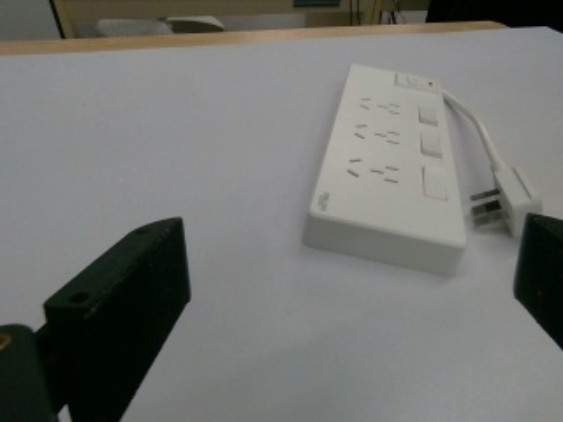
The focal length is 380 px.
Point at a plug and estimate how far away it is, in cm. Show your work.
Location: (512, 199)
Edges: (490, 222), (528, 181)
Span in pixels = √((528 − 490)² + (222 − 181)²) = 56 px
True span ≈ 3.4 cm
Distance = focal length × true span / span in pixels = 380 × 3.4 / 56 = 23.1 cm
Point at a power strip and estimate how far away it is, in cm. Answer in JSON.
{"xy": [384, 215], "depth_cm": 20.5}
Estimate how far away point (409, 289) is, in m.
0.200
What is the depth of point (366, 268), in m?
0.207
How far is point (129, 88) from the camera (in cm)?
32.3
